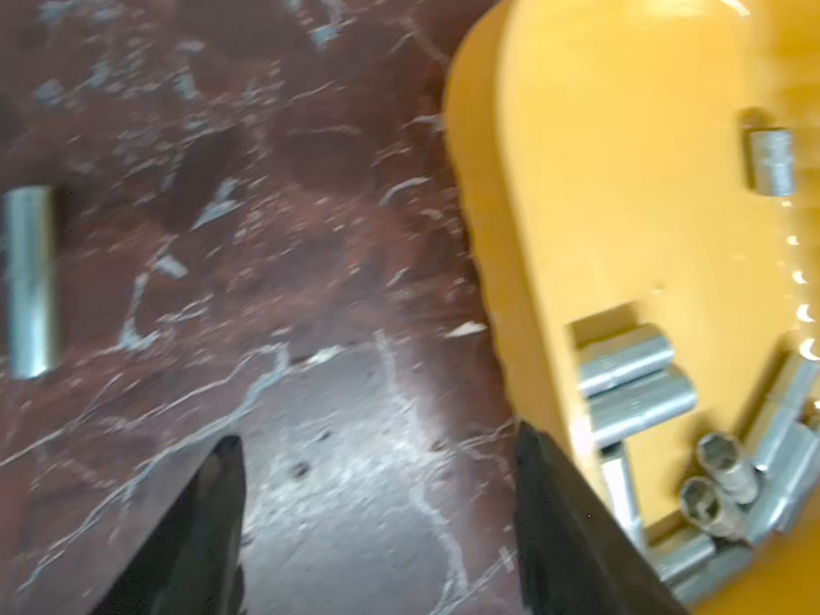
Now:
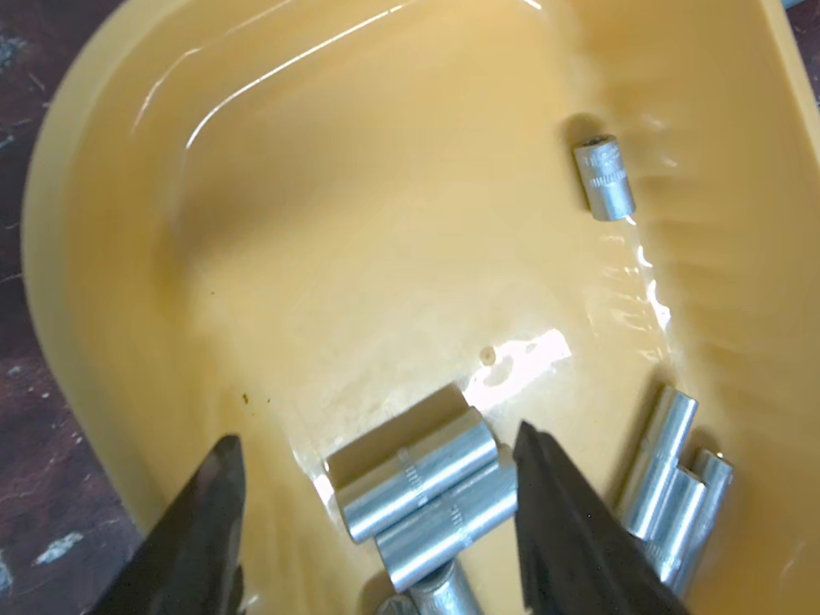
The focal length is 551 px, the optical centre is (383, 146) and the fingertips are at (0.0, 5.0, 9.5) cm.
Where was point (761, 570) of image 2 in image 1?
out of view
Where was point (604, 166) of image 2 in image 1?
[776, 149]
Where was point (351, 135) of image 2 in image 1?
[576, 84]
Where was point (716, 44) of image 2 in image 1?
out of view
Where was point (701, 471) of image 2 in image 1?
[816, 429]
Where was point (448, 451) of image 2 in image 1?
[636, 351]
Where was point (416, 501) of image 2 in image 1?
[607, 383]
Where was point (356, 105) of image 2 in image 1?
[583, 62]
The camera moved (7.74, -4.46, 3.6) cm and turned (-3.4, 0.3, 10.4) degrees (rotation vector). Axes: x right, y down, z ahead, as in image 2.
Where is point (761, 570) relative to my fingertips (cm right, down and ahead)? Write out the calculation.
Match in image 1: out of view, so can't triangulate
Depth by eye ≈ 18.7 cm
Right of the camera ≈ 12.9 cm
Down from the camera ≈ 13.5 cm
From the fingertips = (right, down, depth) − fingertips = (12.9, 13.5, 18.7) − (0.0, 5.0, 9.5) = (12.9, 8.5, 9.2) cm
Would closing now pinch that exact spot? no
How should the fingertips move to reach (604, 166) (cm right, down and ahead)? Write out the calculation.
Match in image 1: (776, 149)
Lens distortion: small
Corrected for the turn = (776, 149) rotated by (3.4, -0.3, -10.4) degrees = (765, 46)
Parallax in x = 765 − 604 = 161 px
Pixels from centre = 765 − 383 = 382 px
Depth = (focal length × move right − pixels from centre × move ahead) / parallax = (551 × 7.74 − 382 × 3.6) / 161 = (4264.74 − 1375.2) / 161 = 2889.54 / 161 = 17.9 cm
Right of the camera = (x − centre x) × depth / focal length = (604 − 383) × 17.9 / 551 = 7.2 cm
Down from the camera = (y − centre y) × depth / focal length = (166 − 146) × 17.9 / 551 = 0.6 cm
From the fingertips = (right, down, depth) − fingertips = (7.2, 0.6, 17.9) − (0.0, 5.0, 9.5) = (7.2, -4.4, 8.4) cm
Would closing now pinch that exact spot? no
